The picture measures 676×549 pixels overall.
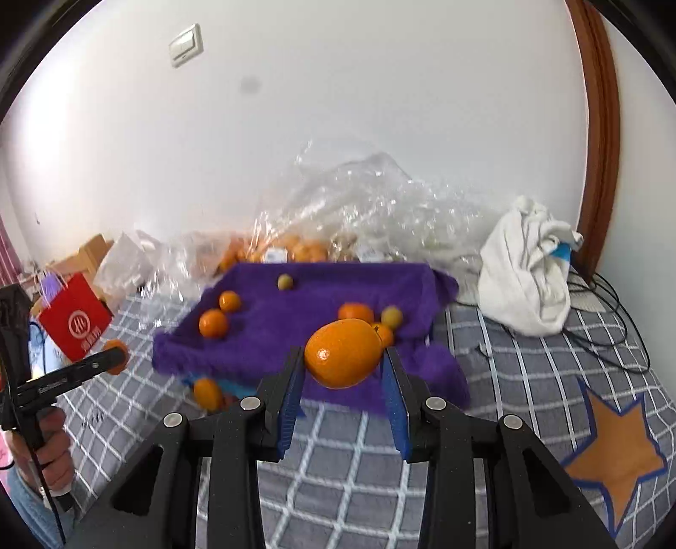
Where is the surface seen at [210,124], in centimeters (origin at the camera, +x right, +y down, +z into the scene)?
(-26.6, -31.9, 43.9)

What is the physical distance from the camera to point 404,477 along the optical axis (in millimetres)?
157

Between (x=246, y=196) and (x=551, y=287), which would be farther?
(x=246, y=196)

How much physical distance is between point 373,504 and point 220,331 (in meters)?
0.276

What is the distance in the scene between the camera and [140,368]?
11.51 inches

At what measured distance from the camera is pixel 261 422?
0.070 meters

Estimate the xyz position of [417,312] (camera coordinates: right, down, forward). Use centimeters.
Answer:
(9.6, 4.6, 30.7)

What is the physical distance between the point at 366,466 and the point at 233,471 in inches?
6.84

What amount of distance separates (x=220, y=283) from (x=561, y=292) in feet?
1.649

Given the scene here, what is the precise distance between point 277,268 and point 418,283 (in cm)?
22.3

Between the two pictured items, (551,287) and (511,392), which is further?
(551,287)

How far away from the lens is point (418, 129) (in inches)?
15.18

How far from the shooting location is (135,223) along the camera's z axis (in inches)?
25.19

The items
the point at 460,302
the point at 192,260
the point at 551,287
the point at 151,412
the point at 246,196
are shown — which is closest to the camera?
the point at 151,412

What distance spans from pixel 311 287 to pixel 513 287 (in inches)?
11.20

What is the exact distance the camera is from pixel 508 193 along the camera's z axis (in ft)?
1.313

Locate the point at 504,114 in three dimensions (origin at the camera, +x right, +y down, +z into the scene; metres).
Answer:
(0.284, -0.284, 0.323)

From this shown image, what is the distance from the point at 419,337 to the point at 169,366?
0.317 m

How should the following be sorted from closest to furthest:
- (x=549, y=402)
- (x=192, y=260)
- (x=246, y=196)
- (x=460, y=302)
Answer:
1. (x=549, y=402)
2. (x=460, y=302)
3. (x=192, y=260)
4. (x=246, y=196)

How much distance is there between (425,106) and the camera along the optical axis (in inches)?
14.10

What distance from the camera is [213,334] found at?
0.315 meters

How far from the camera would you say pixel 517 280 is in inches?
9.68

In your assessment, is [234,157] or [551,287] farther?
[234,157]
